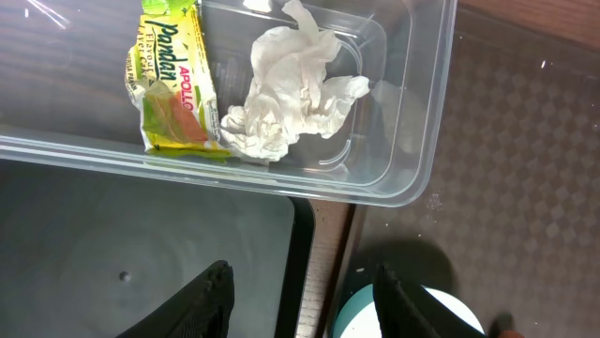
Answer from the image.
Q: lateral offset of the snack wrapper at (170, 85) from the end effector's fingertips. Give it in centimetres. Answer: left by 9.5 cm
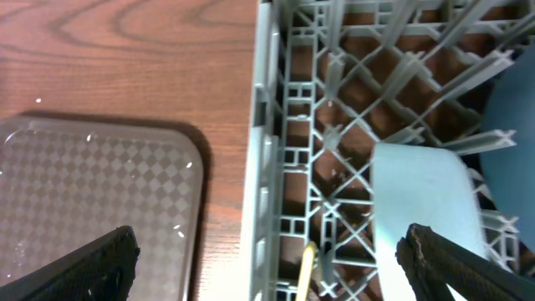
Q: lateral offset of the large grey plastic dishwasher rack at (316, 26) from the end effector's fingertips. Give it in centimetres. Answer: right by 5.1 cm
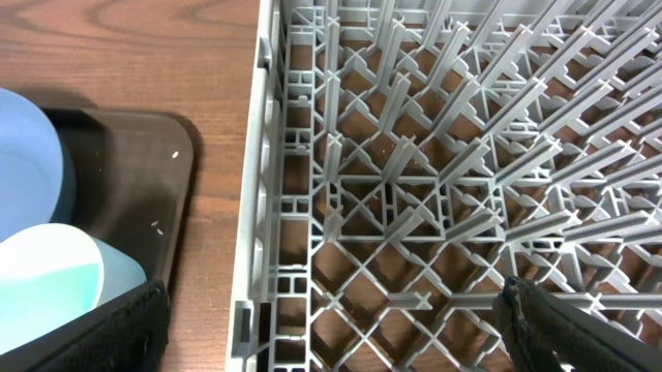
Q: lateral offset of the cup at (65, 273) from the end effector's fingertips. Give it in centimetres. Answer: left by 18.4 cm
